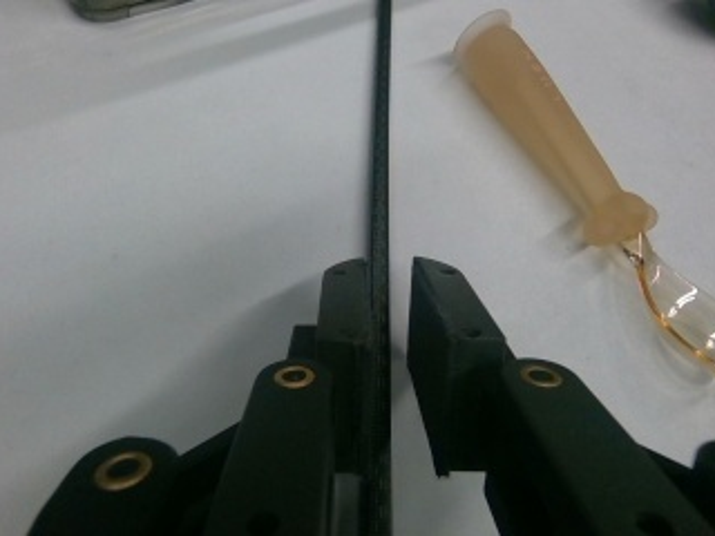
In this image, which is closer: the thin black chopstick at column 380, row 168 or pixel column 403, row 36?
The thin black chopstick at column 380, row 168.

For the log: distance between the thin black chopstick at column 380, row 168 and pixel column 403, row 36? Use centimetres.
Approximately 6.1 centimetres.

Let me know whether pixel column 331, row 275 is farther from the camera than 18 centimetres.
Nope.

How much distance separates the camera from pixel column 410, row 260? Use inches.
Approximately 5.0 inches.

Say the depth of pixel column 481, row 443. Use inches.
Approximately 3.0 inches.

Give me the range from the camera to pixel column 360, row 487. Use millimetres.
Approximately 85 millimetres.

